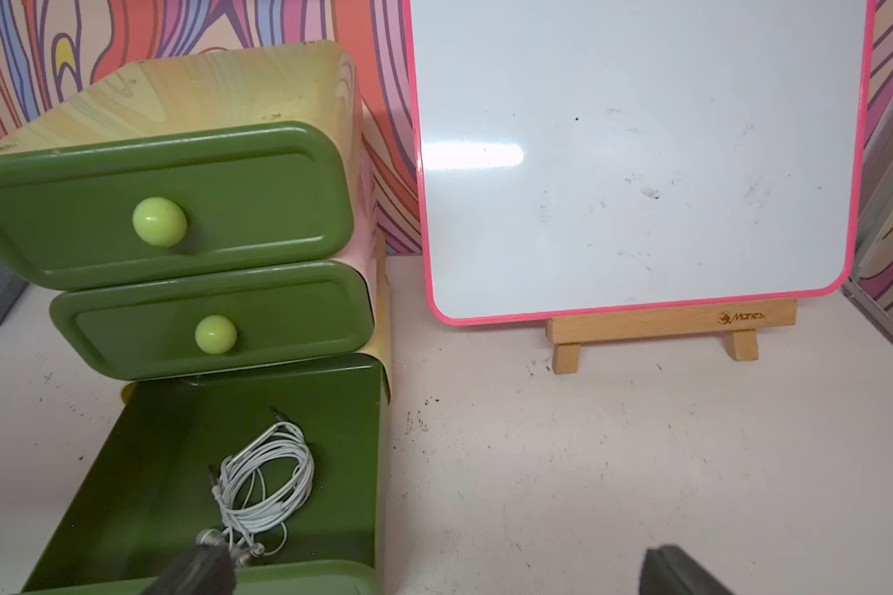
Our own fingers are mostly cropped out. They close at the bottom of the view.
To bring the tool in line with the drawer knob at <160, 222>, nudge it left.
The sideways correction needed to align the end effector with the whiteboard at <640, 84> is 0.150 m to the right.
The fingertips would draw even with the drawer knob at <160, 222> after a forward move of 0.167 m.
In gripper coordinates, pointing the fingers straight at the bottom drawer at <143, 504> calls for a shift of 0.225 m to the left and 0.165 m down.
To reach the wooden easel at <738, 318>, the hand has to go right.
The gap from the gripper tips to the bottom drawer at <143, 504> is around 0.325 m.
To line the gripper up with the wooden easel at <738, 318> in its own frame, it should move 0.246 m to the right and 0.066 m down.
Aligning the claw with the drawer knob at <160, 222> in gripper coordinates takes 0.155 m to the left and 0.031 m up.
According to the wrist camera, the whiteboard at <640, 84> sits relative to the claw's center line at 0.097 m up.
